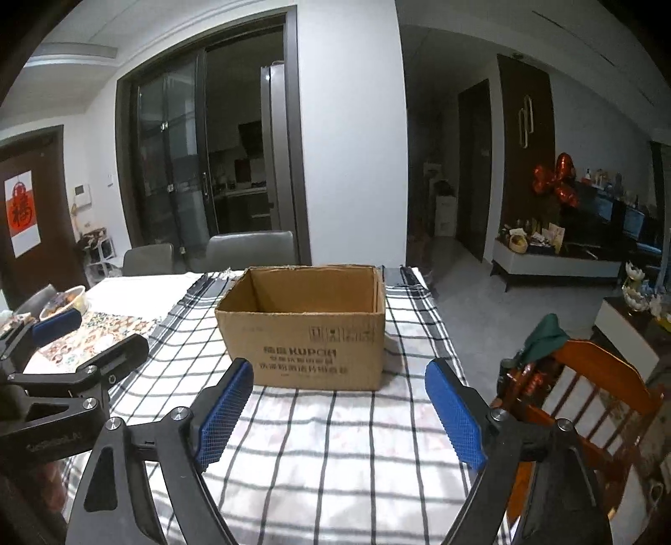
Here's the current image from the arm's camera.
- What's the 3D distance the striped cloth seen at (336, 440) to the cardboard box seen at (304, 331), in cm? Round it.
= 16
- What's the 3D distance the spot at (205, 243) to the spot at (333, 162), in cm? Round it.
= 112
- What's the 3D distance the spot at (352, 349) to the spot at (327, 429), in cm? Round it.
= 12
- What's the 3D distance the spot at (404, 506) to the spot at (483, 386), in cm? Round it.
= 124
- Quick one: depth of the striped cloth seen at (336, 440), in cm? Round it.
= 31
